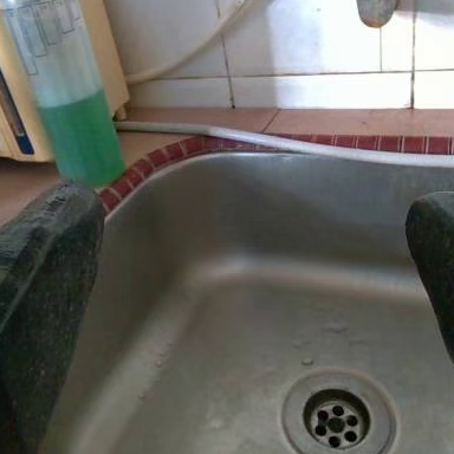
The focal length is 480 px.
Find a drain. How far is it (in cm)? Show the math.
Position in the image: (338, 415)
Opposite edges: (283, 417), (391, 417)
Apparent span = 391 - 283 = 108 px
Real span ~ 8.3 cm
Distance = focal length * real span / apparent span = 480 * 8.3 / 108 = 36.9 cm
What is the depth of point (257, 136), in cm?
45.1
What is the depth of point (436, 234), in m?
0.088
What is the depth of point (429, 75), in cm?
43.9
